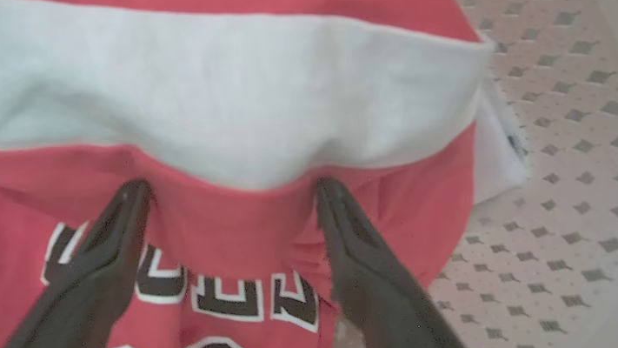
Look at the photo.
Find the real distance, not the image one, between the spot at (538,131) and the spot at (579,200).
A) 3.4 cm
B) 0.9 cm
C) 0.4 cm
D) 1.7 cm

A

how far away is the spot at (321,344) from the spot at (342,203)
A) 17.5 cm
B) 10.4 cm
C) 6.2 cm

B

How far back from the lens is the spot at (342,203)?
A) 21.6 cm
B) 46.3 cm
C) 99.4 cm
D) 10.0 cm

D

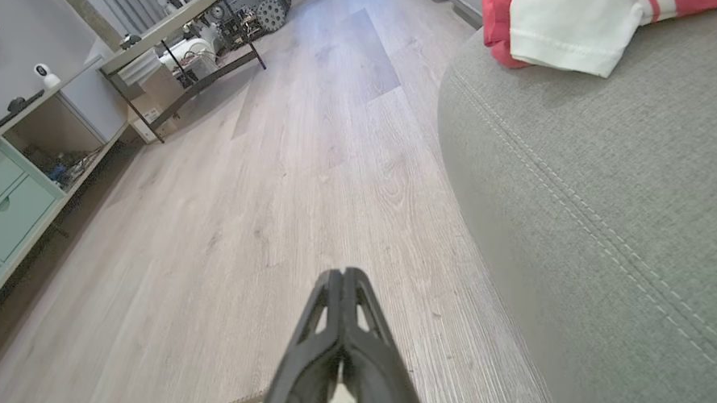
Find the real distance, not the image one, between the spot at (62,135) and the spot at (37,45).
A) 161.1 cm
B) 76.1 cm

B

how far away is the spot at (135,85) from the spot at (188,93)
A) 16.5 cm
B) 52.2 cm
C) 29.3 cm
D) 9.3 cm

C

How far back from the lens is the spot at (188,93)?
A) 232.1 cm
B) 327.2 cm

A

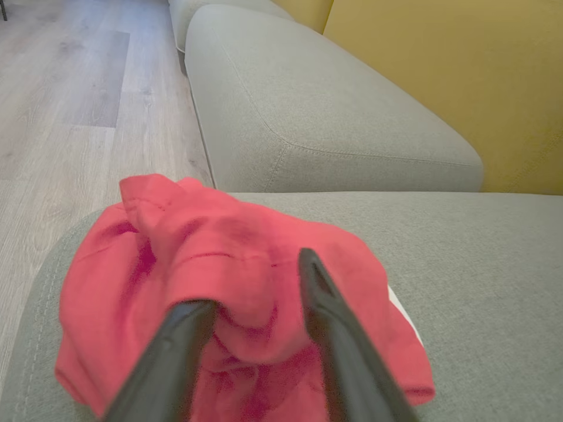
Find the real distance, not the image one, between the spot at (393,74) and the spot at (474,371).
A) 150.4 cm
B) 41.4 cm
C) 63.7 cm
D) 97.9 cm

D

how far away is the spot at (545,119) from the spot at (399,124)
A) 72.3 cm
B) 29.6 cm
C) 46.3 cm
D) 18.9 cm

B

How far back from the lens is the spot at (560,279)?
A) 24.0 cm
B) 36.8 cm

B

